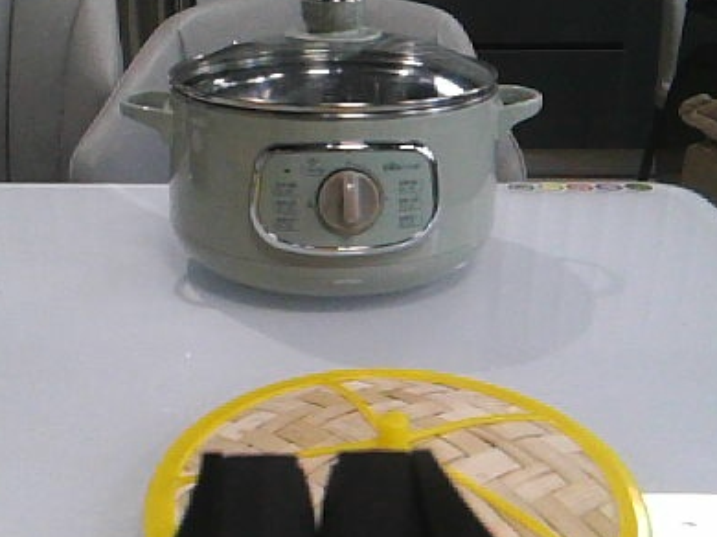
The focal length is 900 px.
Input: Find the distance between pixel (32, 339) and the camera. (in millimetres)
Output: 572
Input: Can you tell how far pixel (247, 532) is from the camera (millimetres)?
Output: 100
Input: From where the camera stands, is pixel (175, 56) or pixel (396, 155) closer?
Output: pixel (396, 155)
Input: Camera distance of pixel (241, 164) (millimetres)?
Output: 578
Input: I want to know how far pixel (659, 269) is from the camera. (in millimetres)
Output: 707
